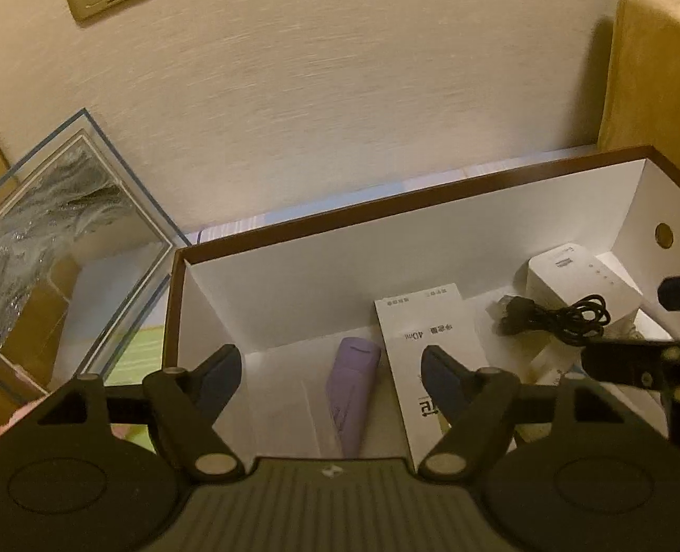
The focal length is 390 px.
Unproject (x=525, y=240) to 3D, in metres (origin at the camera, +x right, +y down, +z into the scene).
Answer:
(0.131, -0.024, 0.254)

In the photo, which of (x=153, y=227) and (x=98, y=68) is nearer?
(x=98, y=68)

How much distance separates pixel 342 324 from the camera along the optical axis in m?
0.280

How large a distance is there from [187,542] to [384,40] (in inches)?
13.92

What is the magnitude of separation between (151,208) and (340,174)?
18.9 cm

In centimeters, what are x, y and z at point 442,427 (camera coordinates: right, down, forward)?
(5.6, 8.4, 20.0)

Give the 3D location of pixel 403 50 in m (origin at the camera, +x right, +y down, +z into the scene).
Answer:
(0.058, -0.200, 0.303)

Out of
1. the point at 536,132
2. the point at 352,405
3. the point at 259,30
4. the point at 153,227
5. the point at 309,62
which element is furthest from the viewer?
the point at 536,132

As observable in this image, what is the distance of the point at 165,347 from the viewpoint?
0.164m

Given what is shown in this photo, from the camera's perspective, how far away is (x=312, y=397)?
260mm

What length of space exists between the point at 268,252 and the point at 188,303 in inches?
2.06

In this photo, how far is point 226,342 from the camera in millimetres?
252

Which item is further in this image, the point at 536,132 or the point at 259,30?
the point at 536,132

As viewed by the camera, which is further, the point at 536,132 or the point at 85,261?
the point at 536,132

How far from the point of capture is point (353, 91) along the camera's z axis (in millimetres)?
324

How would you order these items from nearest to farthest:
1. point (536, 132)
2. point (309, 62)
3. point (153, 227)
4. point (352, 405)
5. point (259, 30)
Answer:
1. point (352, 405)
2. point (259, 30)
3. point (309, 62)
4. point (153, 227)
5. point (536, 132)

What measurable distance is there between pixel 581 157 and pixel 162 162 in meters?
0.349

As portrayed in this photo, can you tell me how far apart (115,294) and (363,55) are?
0.980 feet

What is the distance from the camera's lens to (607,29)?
0.972 ft

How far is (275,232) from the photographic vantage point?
208mm

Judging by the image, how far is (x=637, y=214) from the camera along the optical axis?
0.816 feet

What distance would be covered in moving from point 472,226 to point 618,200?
14.0 cm

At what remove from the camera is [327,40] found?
285 millimetres
